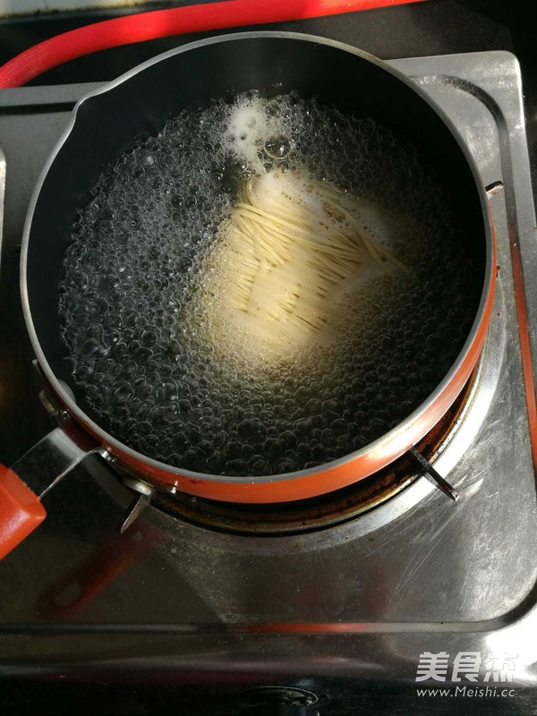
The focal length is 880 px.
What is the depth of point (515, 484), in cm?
36.1
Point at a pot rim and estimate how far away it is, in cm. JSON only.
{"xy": [338, 464], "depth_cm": 30.2}
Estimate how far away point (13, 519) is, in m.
0.31
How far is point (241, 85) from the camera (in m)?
0.40
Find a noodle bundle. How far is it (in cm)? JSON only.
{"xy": [289, 262], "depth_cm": 40.3}
